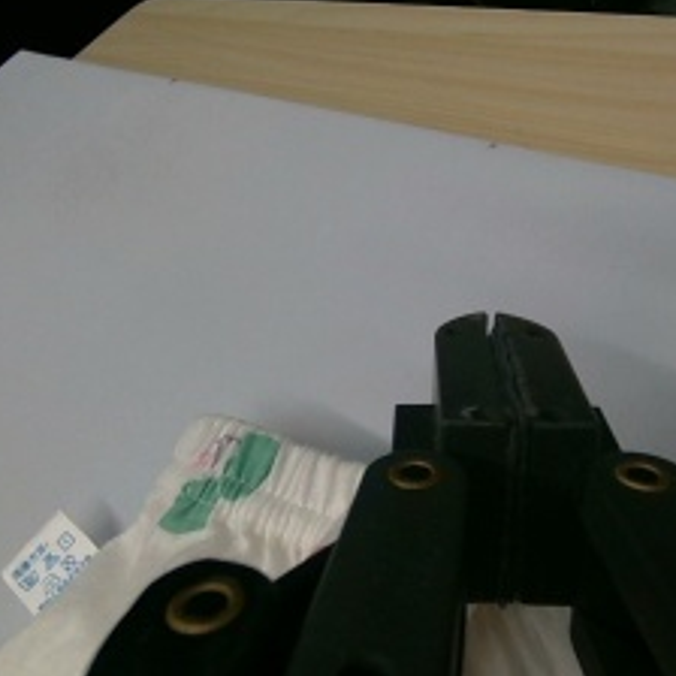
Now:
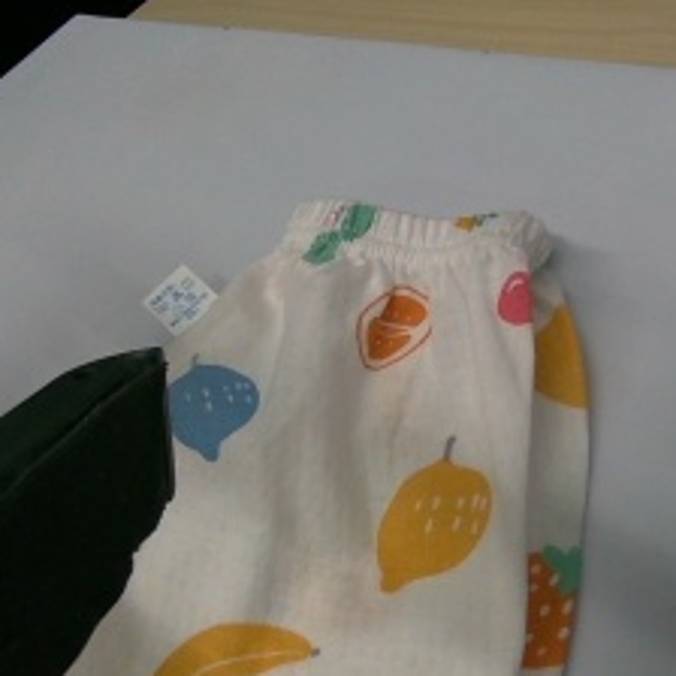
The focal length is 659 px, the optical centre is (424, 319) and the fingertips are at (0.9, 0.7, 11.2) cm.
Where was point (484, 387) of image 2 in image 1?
out of view
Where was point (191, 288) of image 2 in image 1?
[71, 547]
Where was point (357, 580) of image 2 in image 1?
out of view
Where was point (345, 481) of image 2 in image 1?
out of view
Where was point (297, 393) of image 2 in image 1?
out of view
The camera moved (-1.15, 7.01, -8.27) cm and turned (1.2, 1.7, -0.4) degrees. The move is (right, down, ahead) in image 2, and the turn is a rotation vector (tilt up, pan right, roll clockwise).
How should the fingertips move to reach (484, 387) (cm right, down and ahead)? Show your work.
Match in image 1: out of view, so can't triangulate
Depth by eye: about 16.8 cm
Right of the camera = (x - centre x) * depth / focal length = (484 - 424) * 16.8 / 659 = 1.5 cm
Down from the camera = (y - centre y) * depth / focal length = (387 - 319) * 16.8 / 659 = 1.7 cm
Offset = (right, down, depth) - fingertips = (1.5, 1.7, 16.8) - (0.9, 0.7, 11.2) = (0.6, 1.0, 5.6) cm
Between the fingers? no
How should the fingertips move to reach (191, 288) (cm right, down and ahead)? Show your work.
Match in image 1: (71, 547)
Lens distortion: small
With the camera's turn undone = (71, 547) rotated by (-1.2, -1.7, 0.4) degrees = (41, 564)
Parallax in y = 564 - 288 = 276 px
Pixels from centre = 564 - 319 = 245 px
Depth = (focal length * move down - pixels from centre * move ahead) / parallax = (659 * 7.01 - 245 * (-8.27)) / 276 = (4619.59 - (-2026.15)) / 276 = 6645.74 / 276 = 24.1 cm
Right of the camera = (x - centre x) * depth / focal length = (191 - 424) * 24.1 / 659 = -8.5 cm
Down from the camera = (y - centre y) * depth / focal length = (288 - 319) * 24.1 / 659 = -1.1 cm
Offset = (right, down, depth) - fingertips = (-8.5, -1.1, 24.1) - (0.9, 0.7, 11.2) = (-9.4, -1.8, 12.9) cm
Between the fingers? no
